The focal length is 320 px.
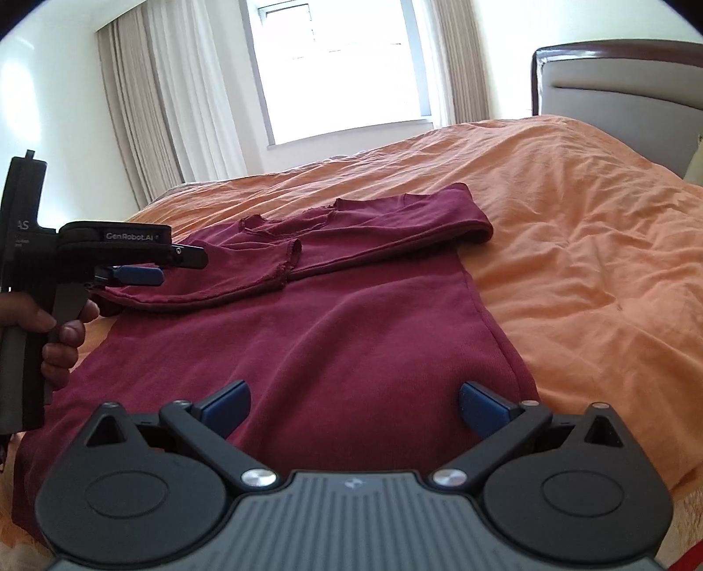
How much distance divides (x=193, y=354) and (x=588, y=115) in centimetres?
162.8

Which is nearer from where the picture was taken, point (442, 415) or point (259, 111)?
point (442, 415)

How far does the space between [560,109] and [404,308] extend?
164.7 cm

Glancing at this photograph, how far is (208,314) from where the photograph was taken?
309mm

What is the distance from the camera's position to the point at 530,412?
0.08 metres

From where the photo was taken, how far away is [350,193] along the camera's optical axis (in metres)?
0.56

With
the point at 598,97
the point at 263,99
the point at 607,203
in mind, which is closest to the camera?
the point at 607,203

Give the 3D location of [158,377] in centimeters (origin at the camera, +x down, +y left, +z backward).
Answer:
(6.1, 16.2, -22.8)

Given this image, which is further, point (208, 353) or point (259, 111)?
point (259, 111)

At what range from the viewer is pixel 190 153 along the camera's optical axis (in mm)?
2352

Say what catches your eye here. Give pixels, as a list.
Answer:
- window (343, 70)

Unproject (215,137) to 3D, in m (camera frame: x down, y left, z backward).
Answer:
(-1.401, 1.177, -2.309)

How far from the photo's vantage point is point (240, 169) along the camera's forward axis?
97.88 inches

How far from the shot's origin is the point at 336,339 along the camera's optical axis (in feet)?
0.71

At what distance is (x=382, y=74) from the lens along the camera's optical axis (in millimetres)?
2714

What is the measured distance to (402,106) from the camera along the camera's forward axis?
2909 millimetres

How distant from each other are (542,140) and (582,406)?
59.9 centimetres

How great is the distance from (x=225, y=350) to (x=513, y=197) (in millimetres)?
392
